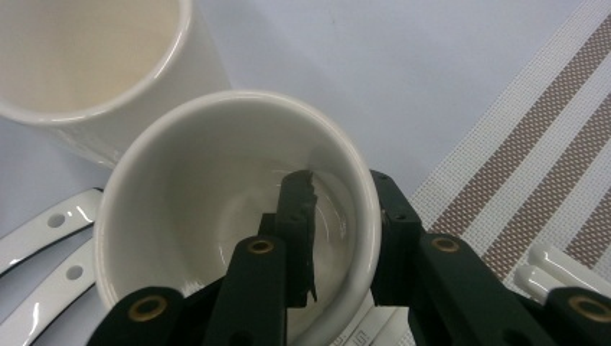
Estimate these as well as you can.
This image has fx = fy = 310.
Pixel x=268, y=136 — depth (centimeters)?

9.1 cm

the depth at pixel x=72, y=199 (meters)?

0.134 m

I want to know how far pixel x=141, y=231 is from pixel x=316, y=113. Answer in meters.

0.053 m

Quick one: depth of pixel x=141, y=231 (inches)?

3.1 in

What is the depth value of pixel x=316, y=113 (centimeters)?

7.5 cm

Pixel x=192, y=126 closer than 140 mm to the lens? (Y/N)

Y

